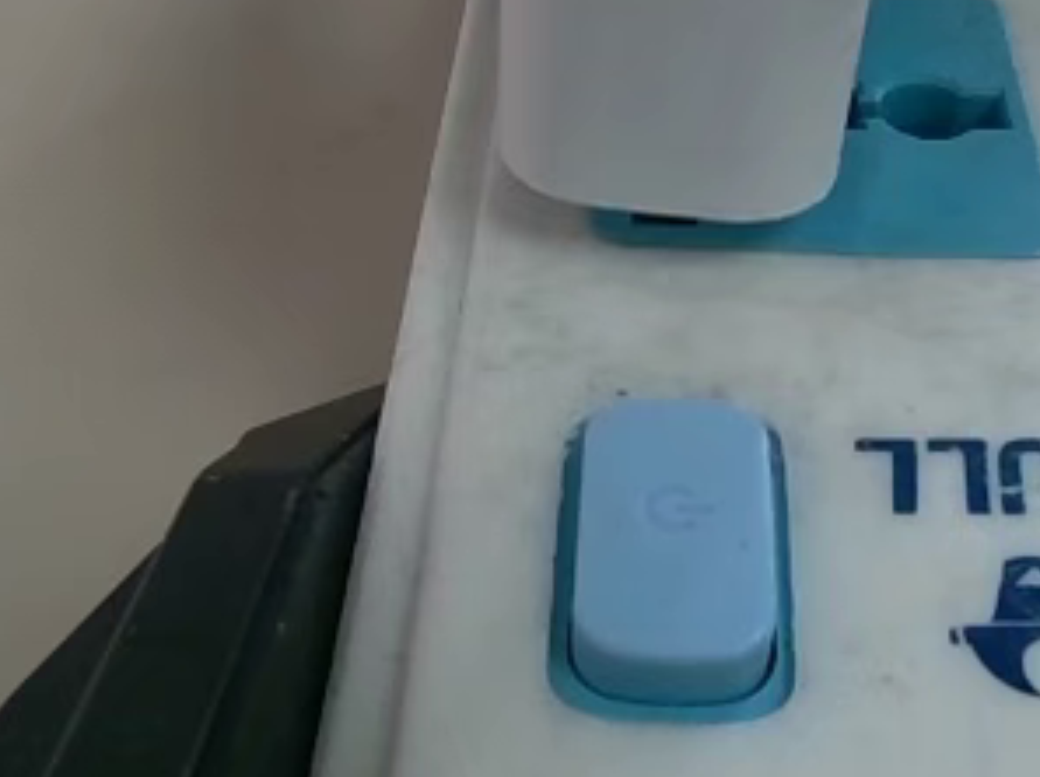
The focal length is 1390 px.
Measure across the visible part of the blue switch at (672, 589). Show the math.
Real size ≈ 1.9 cm
Endpoints: (672, 400), (672, 719)
Size in pixels = 719 - 400 = 319 px
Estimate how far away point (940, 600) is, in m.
0.08
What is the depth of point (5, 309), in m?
0.13
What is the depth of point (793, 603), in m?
0.08
